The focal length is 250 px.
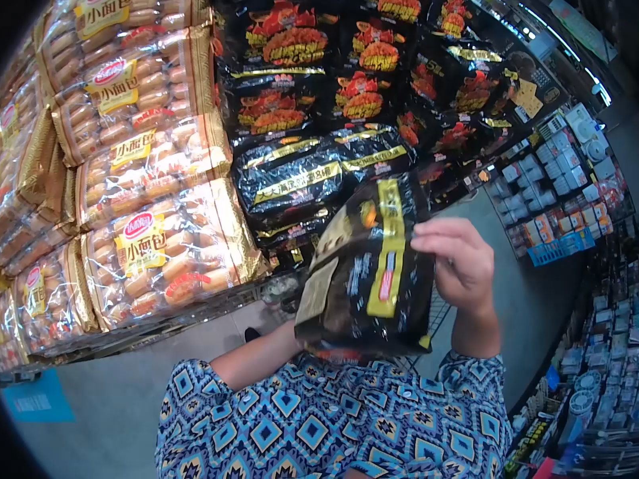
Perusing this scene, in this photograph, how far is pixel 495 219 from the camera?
221.0 centimetres

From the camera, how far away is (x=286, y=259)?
26.32 inches

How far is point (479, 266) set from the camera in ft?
0.646

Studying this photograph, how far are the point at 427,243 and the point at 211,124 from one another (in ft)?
1.388

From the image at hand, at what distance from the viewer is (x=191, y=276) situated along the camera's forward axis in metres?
0.366

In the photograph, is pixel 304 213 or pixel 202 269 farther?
pixel 304 213

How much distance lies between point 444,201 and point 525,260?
2.104 m

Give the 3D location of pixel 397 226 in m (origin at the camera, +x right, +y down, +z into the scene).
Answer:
(0.088, -0.015, 0.268)

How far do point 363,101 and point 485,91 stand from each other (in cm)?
30.7

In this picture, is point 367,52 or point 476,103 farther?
point 476,103

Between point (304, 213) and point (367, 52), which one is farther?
point (304, 213)

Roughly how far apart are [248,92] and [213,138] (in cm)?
10.4

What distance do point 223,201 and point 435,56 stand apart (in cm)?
52.0

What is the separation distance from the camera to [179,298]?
0.358 m

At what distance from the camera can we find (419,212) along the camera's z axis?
0.852 ft

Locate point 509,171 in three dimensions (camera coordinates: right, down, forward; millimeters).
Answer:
(1959, -722, 1916)

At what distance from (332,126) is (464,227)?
1.355 ft

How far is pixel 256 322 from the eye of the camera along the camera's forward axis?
1.379 meters

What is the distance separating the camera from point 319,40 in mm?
321

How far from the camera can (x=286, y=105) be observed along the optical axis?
421mm

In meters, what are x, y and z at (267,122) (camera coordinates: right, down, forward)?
(-0.107, -0.231, 0.440)
